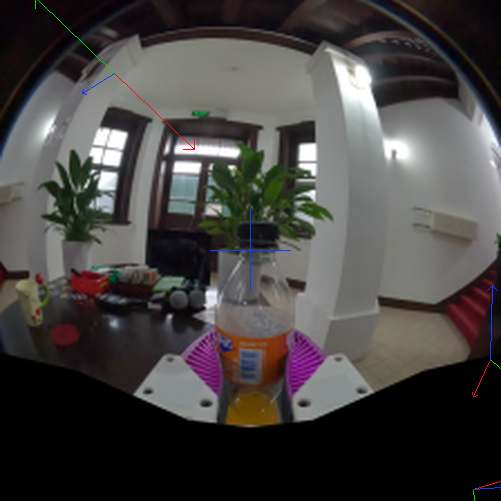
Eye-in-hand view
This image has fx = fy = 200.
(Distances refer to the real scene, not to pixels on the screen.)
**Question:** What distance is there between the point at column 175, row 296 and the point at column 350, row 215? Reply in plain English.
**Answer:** I get 105 cm.

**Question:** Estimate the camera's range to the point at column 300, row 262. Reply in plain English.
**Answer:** The point at column 300, row 262 sits about 332 cm away.

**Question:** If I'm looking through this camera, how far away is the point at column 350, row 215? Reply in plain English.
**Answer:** 107 cm from the camera.

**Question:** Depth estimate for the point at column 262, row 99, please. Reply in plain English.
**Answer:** Somewhere near 272 cm.

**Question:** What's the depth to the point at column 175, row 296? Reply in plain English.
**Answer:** I'd say 49 cm.

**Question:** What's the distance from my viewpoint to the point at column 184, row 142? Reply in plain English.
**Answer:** 345 cm or so.

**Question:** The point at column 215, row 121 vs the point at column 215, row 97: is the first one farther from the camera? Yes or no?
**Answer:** yes

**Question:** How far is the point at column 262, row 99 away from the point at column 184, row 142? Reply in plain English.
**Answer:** Roughly 181 cm.

